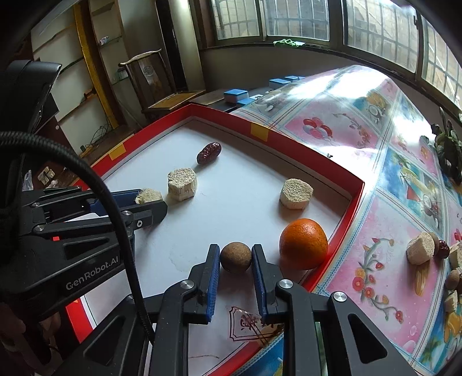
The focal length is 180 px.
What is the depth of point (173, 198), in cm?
16.3
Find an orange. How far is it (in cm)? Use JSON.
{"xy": [303, 240], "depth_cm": 10.2}
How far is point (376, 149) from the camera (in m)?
0.197
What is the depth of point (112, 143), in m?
1.290
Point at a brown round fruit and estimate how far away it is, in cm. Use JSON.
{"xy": [236, 255], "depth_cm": 11.0}
